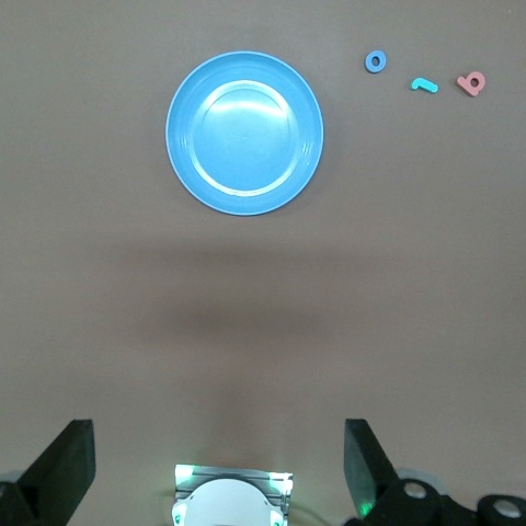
Planning a pinch grasp on the blue plate: how wide is it?
=> About 19.7 cm
Tell me the distance between the camera and the blue plate.
=> About 54.3 cm
